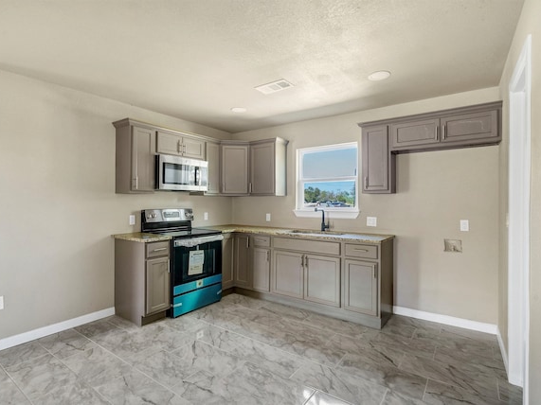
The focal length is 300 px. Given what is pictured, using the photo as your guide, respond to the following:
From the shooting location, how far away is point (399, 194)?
378 centimetres

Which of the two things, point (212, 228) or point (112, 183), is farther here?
point (212, 228)

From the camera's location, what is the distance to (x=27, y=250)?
2873 millimetres

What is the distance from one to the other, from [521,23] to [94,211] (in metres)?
4.07

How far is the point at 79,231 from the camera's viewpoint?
128 inches

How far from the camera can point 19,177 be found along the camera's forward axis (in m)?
2.81

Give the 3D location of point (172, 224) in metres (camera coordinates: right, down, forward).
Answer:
(-1.36, 0.31, 4.18)

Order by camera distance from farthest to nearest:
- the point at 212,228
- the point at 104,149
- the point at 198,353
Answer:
1. the point at 212,228
2. the point at 104,149
3. the point at 198,353

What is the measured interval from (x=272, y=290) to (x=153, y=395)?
2177 millimetres

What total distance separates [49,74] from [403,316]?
15.0 ft

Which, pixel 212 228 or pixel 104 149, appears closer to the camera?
pixel 104 149

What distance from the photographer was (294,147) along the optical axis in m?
4.67

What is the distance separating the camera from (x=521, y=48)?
196 cm

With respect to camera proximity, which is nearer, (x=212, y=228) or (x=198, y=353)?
(x=198, y=353)

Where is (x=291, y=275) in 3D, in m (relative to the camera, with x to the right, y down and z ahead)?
(0.26, 0.95, 3.94)

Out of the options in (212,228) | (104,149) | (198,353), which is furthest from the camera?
(212,228)

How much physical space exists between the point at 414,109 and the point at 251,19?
2.51 m

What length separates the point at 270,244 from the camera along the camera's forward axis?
4124mm

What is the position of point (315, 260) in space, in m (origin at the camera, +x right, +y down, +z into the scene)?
(0.55, 0.71, 3.73)

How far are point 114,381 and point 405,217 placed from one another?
339 cm

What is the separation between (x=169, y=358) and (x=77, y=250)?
5.33ft

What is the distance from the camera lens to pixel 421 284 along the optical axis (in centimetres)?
364

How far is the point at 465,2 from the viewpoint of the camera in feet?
6.25
